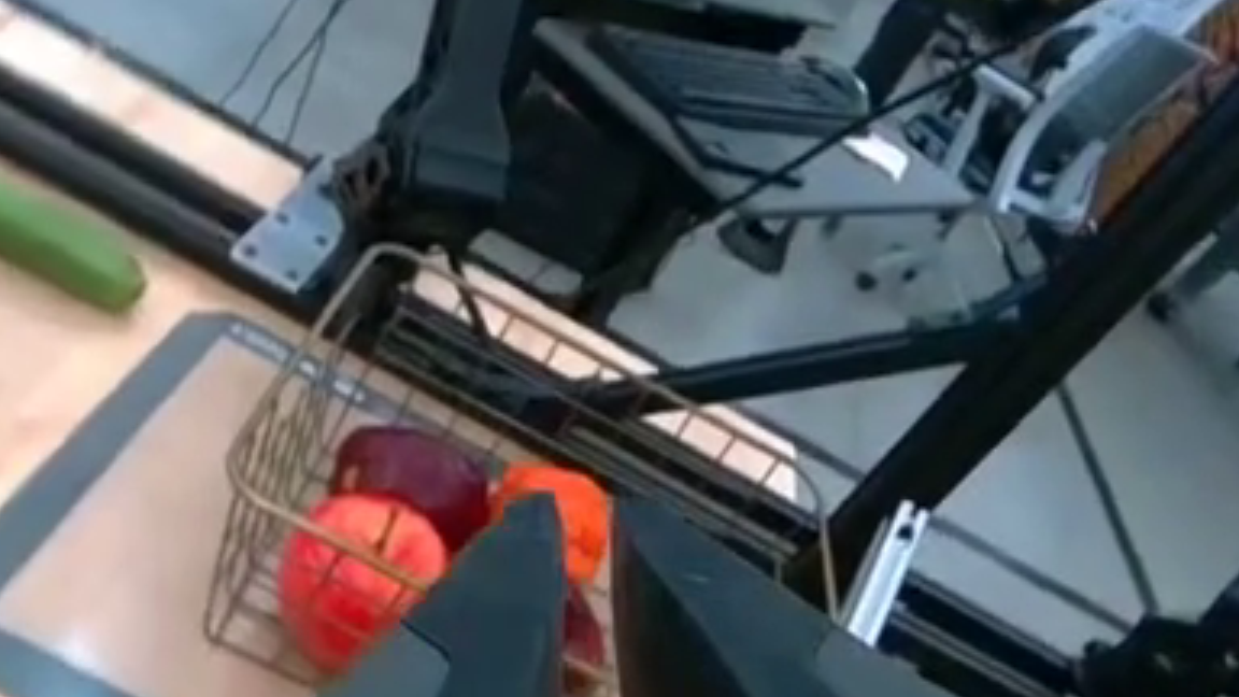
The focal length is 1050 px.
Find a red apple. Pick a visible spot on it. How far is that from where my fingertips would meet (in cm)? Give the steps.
Where the fingertips would meet: pixel (583, 550), depth ≈ 11.0 cm
Red apple: pixel (343, 598), depth ≈ 45.3 cm
Ahead = object depth - fingertip depth = 45.3 - 11.0 = 34.3 cm
Right of the fingertips ≈ -7.2 cm
Down from the fingertips ≈ 8.1 cm
Distance = √(ahead² + right² + down²) = √(34.3² + (-7.2)² + 8.1²) = 36.0 cm
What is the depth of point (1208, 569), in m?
3.209
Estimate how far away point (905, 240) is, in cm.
389.5
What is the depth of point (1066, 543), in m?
2.909
